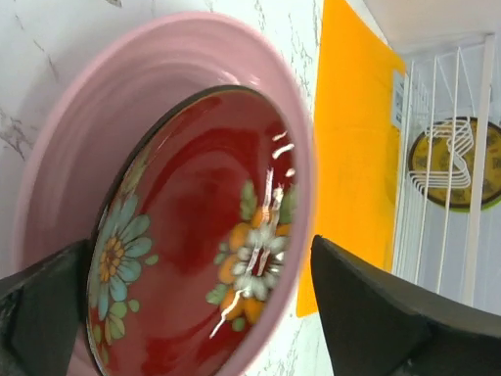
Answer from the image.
Input: Is the gripper misaligned with the dark red flowered plate located at (190,252) by more than 3cm? (Y/N)
Output: Y
Input: How must the dark red flowered plate located at (190,252) translate in the camera frame (left/right, up/down, forward/back) to arrive where the pink plate located at (181,54) is? Round it.
Output: 0cm left; 10cm up; 1cm back
